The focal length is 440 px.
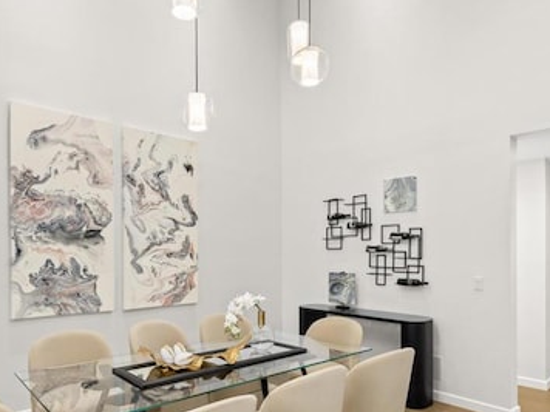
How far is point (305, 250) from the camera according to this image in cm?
538

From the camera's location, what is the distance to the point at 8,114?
3.47 m

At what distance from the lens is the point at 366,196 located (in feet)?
15.9

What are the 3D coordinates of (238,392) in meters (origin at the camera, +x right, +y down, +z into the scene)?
(-0.26, 1.34, 3.04)

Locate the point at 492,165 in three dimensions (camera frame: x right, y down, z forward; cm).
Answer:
(183, -32, 402)

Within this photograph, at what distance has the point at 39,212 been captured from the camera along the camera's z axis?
350cm

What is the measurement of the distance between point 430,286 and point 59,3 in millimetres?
4206

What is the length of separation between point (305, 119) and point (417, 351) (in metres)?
2.93

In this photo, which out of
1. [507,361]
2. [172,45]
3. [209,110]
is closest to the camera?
[209,110]

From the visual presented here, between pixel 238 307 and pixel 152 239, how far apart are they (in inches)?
68.4

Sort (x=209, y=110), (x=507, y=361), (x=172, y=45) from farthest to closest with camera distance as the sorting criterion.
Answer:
(x=172, y=45) > (x=507, y=361) > (x=209, y=110)

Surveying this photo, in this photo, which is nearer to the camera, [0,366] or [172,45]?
[0,366]

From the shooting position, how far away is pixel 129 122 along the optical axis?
13.9 ft

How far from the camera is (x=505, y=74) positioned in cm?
402

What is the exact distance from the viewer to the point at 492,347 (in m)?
3.88

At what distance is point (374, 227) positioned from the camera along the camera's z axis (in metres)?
4.75

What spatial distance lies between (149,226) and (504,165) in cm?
318

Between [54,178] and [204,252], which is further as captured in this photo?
[204,252]

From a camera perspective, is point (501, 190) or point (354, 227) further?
point (354, 227)

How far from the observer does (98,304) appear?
3.77 metres

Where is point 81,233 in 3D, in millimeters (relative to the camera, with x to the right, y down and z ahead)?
(-1688, 247, 3708)

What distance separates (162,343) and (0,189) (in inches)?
70.0

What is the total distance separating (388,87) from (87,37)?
2.96 meters
